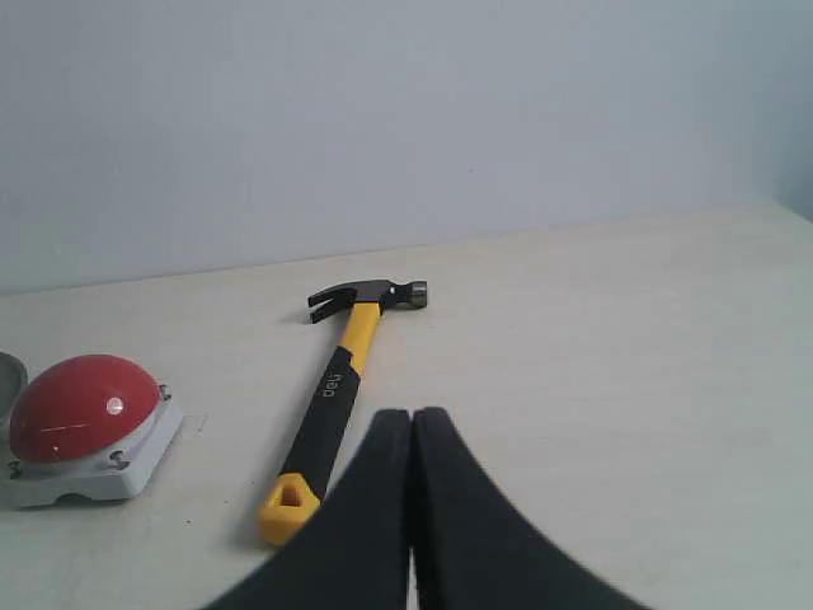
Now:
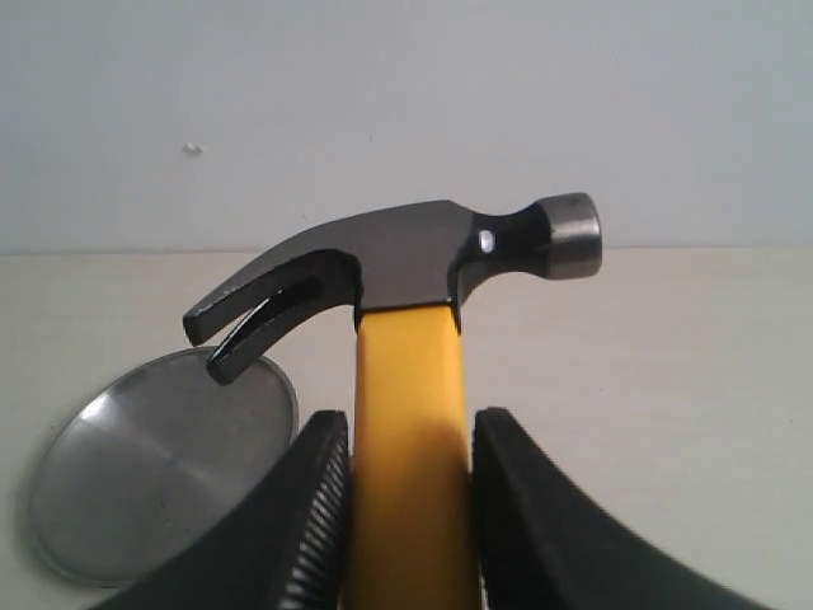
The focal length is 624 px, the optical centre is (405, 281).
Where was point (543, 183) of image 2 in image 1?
[256, 200]
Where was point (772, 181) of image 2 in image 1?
[419, 189]
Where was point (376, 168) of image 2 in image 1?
[109, 193]
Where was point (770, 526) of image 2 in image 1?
[406, 382]
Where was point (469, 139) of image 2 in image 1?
[190, 163]
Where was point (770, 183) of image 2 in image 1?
[418, 191]
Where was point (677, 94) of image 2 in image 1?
[341, 123]
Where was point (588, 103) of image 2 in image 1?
[280, 130]
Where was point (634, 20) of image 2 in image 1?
[300, 66]
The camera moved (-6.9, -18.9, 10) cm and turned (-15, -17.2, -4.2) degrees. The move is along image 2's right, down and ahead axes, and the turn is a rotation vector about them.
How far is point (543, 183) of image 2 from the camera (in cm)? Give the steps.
Same point in image 1: (256, 200)
Lens distortion: small
Without the rotation = (256, 200) rotated by (15, 17.2, 4.2) degrees = (456, 23)
Parallax in y = 23 - 183 = -160 px
Pixels from centre = 23 - 281 = -258 px
Depth = (focal length * move down - pixels from centre * move ahead) / parallax = (624 * (-18.9) - (-258) * 10) / (-160) = (-11793.6 - (-2580)) / (-160) = -9213.6 / (-160) = 57.6 cm
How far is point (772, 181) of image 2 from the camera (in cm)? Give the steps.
Same point in image 1: (419, 189)
Lens distortion: small
Without the rotation = (419, 189) rotated by (15, 17.2, 4.2) degrees = (638, 8)
Parallax in y = 8 - 181 = -173 px
Pixels from centre = 8 - 281 = -273 px
Depth = (focal length * move down - pixels from centre * move ahead) / parallax = (624 * (-18.9) - (-273) * 10) / (-173) = (-11793.6 - (-2730)) / (-173) = -9063.6 / (-173) = 52.4 cm
